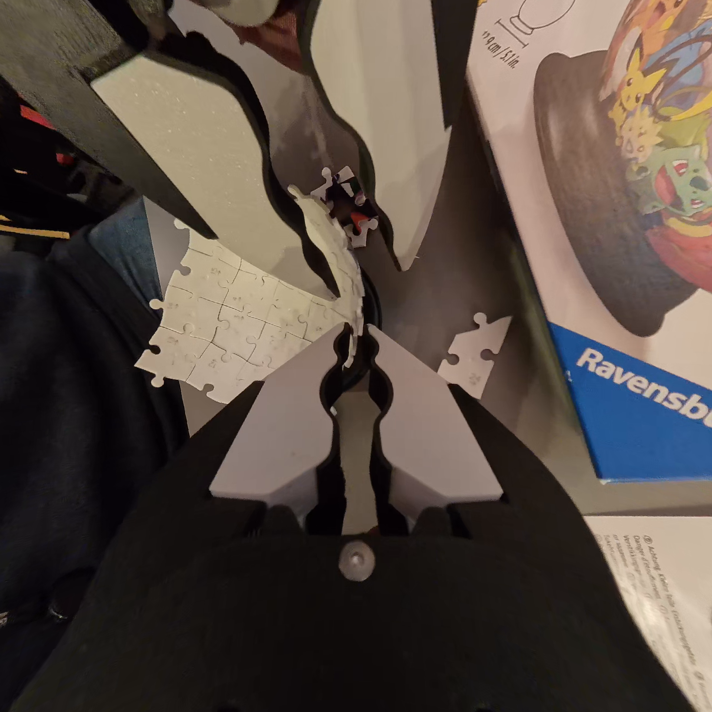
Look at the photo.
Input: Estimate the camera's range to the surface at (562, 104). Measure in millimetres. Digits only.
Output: 85
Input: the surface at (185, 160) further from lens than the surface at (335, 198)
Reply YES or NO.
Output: NO
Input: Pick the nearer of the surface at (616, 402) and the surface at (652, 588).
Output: surface at (616, 402)
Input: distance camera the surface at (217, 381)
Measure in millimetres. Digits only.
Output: 178
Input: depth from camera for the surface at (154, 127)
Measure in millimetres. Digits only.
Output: 69
